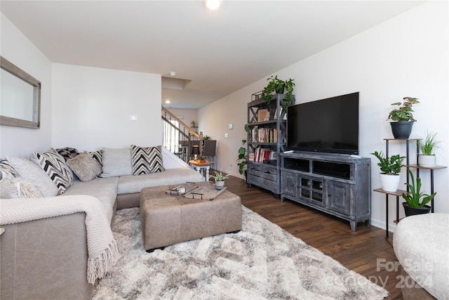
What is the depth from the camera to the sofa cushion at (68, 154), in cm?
310.9
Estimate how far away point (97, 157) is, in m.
3.27
